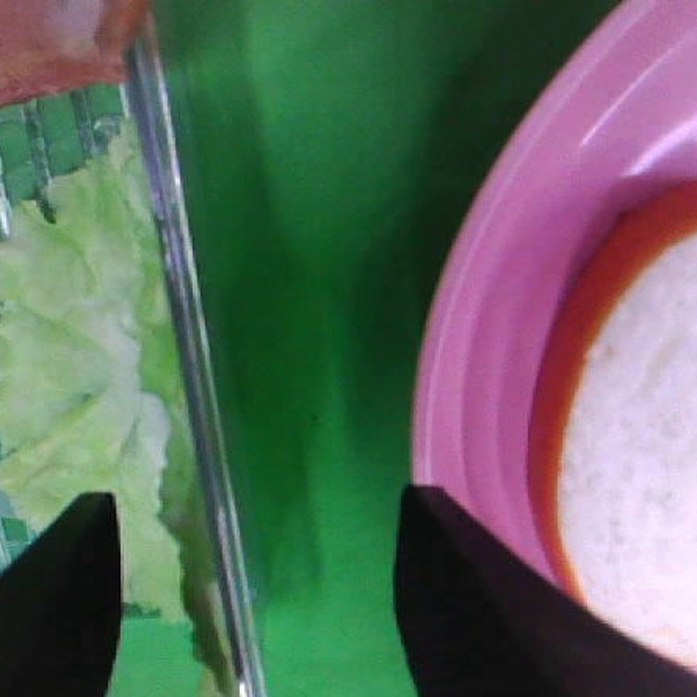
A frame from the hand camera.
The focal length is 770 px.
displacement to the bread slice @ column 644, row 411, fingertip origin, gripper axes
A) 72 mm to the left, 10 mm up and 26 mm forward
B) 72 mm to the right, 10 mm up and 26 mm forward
B
